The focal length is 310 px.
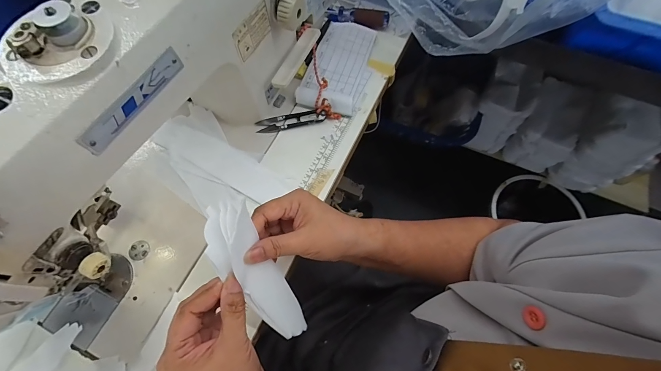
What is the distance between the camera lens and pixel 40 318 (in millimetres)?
355

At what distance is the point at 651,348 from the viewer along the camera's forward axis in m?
0.167

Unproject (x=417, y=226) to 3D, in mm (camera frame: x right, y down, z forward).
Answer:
(101, 48, 357)

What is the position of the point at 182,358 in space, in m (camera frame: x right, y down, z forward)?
(-0.117, 0.137, 0.244)

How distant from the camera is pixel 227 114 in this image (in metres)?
0.440

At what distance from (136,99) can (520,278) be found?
34.2 cm

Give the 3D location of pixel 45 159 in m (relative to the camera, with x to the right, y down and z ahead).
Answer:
(-0.195, -0.018, 0.212)

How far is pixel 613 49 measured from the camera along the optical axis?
0.524 metres

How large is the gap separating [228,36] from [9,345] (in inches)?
16.13

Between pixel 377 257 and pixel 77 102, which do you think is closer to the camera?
pixel 77 102

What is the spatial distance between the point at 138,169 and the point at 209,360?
289 mm

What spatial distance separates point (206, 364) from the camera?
0.244 metres

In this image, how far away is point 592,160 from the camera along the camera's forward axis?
78.7 cm

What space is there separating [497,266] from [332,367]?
0.859 feet

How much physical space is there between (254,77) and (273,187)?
143 mm

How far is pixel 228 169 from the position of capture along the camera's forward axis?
42.5 cm

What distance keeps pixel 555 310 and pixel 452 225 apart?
0.173m

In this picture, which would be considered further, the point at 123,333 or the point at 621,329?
the point at 123,333

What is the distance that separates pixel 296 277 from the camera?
536 mm

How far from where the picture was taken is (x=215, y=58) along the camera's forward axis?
305 millimetres

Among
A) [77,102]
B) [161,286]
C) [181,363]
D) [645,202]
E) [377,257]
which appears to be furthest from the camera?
[645,202]

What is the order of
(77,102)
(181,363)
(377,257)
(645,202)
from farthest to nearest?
(645,202) → (377,257) → (181,363) → (77,102)
